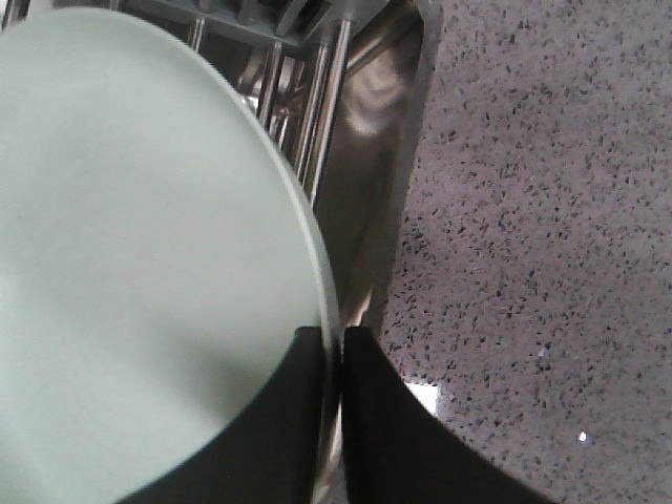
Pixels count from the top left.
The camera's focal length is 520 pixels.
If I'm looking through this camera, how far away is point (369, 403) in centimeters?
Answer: around 9.2 cm
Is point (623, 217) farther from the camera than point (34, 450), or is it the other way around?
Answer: point (623, 217)
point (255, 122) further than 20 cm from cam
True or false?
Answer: false
